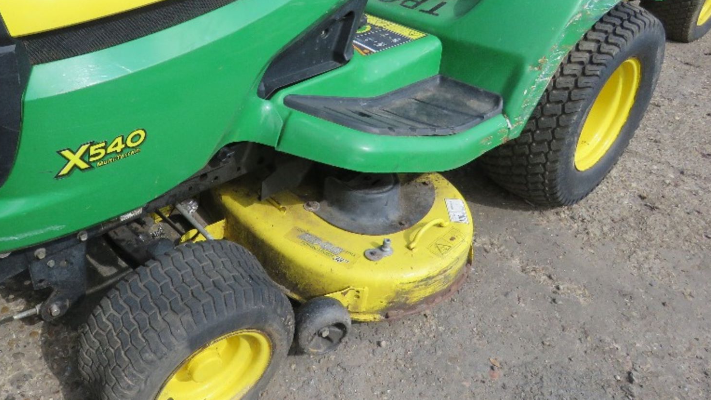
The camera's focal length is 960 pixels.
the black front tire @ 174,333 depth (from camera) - 1.89m
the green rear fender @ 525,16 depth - 2.45m
